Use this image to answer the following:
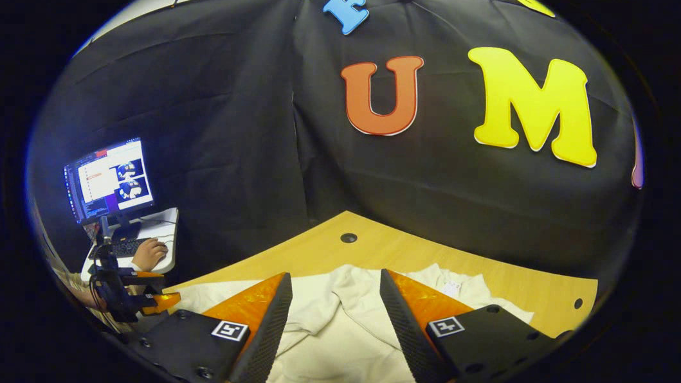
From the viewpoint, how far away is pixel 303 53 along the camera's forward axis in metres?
0.74

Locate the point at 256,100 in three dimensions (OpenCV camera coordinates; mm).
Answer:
(-361, -445, 759)

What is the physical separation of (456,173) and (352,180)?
0.39 metres

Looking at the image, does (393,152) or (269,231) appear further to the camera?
(269,231)

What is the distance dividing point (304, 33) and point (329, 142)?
66.1 cm

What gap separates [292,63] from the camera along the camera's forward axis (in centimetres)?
78.0

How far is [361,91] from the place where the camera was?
64.2 cm

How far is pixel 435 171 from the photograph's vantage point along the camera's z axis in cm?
55.0

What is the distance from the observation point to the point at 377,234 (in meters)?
0.67

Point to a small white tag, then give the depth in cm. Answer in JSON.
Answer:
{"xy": [451, 288], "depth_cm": 38.4}

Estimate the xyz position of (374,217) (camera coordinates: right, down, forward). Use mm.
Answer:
(129, 111, 764)

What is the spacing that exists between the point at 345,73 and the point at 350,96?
110 millimetres

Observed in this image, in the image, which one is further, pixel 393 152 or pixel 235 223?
pixel 235 223

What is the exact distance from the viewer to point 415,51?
45.3 centimetres

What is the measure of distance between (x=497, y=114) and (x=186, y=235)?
139.4 cm

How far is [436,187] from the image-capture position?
0.56m

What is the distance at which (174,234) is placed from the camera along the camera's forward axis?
0.61m

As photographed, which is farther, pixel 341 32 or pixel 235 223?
pixel 235 223
